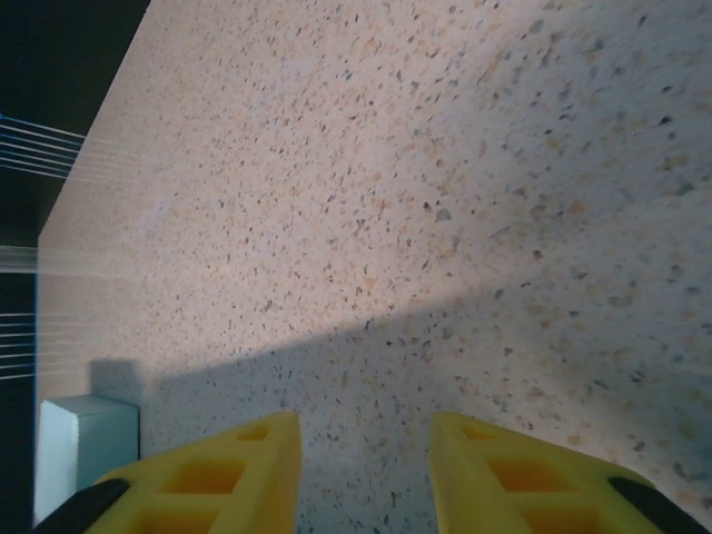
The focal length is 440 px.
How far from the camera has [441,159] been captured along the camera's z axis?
0.134 meters

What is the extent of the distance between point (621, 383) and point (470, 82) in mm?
90

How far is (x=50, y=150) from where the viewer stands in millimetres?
525

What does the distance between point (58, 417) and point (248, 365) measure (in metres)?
0.235

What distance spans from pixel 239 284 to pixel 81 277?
1.208ft

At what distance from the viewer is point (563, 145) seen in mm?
107

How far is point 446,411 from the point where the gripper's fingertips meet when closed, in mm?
44

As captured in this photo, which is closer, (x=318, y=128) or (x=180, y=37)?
(x=318, y=128)

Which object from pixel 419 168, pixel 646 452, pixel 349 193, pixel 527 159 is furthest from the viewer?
pixel 349 193

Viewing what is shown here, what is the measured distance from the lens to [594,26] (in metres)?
0.103

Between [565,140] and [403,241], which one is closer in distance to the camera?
[565,140]

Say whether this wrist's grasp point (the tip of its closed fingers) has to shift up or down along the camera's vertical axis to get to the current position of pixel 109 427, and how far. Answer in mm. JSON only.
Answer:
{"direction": "down", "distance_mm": 78}

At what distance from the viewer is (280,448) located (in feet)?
0.245

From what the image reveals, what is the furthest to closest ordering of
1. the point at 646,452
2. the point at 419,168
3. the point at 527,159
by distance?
1. the point at 419,168
2. the point at 527,159
3. the point at 646,452

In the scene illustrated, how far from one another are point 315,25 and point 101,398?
35.0 cm

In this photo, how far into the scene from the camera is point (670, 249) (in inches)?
3.55

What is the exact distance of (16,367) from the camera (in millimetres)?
759

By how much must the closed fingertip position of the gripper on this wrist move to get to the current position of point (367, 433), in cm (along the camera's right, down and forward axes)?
(0.2, 2.2, 5.9)

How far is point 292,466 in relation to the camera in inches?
3.33

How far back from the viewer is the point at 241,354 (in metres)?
0.218

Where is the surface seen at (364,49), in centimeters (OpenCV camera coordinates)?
(0.3, -8.3, 16.2)

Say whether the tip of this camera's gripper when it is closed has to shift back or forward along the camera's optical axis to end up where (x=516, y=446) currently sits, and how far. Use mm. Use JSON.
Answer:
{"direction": "back", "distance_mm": 20}

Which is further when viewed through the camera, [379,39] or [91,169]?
[91,169]

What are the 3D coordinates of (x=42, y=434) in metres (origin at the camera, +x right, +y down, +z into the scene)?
(-0.274, 0.142, 0.375)

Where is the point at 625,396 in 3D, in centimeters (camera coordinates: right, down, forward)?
(5.9, 2.8, 9.5)

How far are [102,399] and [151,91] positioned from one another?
257mm

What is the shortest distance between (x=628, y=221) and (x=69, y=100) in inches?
20.94
